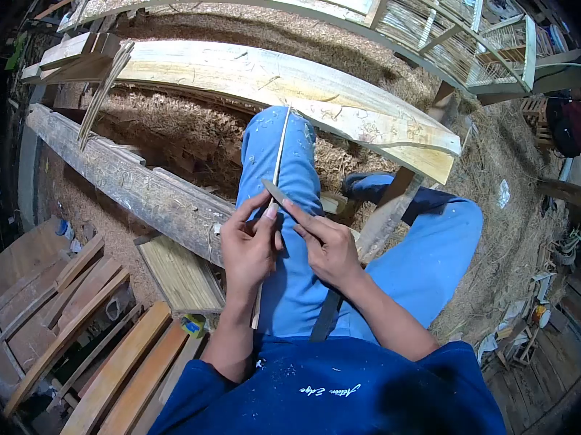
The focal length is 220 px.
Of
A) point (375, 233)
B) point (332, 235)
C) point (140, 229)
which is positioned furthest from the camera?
point (140, 229)

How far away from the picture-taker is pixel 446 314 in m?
1.066

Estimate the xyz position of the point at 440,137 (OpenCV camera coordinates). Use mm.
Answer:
(296, -159, 346)

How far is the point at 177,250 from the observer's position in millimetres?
790

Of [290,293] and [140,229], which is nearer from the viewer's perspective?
[290,293]

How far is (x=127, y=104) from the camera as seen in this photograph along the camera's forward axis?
0.832m

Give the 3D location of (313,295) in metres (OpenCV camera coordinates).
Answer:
(0.038, 0.125, 0.344)

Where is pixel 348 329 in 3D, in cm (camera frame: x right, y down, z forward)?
(10.3, 19.6, 34.7)

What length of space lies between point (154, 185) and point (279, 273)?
1.290 feet

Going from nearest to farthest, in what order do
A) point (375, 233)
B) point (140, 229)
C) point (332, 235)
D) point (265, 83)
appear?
point (332, 235) < point (265, 83) < point (375, 233) < point (140, 229)

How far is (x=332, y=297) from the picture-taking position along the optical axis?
34.6 cm

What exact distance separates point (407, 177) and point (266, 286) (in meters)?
0.403

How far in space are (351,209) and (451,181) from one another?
0.569 meters

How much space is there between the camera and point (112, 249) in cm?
119.7

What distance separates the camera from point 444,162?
0.366m

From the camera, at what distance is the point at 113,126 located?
3.372ft

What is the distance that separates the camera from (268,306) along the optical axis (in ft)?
1.120

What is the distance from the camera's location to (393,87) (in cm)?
73.5

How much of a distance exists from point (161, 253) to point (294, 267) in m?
0.732

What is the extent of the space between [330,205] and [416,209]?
1.291 feet

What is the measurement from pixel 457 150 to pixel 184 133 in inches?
36.18

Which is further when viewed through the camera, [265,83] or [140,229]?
[140,229]

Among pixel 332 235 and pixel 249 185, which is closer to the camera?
pixel 332 235
